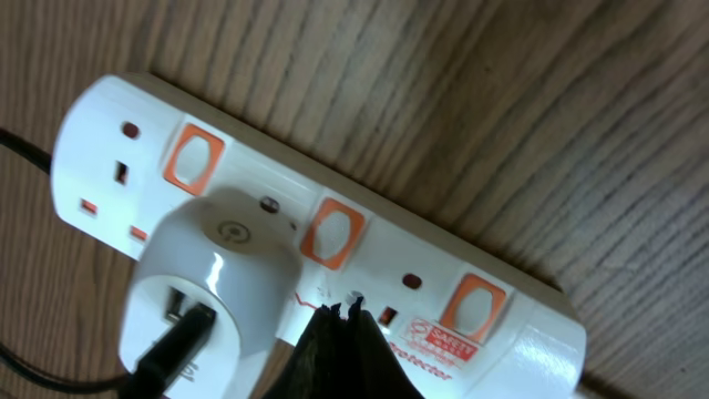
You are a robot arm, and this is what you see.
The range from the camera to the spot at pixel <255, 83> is 5 in.
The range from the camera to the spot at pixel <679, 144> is 4 in.
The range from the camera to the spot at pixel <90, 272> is 7 in.
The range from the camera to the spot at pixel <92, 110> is 5 in.
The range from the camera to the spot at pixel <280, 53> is 5 in.
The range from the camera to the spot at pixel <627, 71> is 4 in.
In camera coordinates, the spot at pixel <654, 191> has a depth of 5 in.
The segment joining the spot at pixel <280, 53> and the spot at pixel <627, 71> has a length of 4 in.
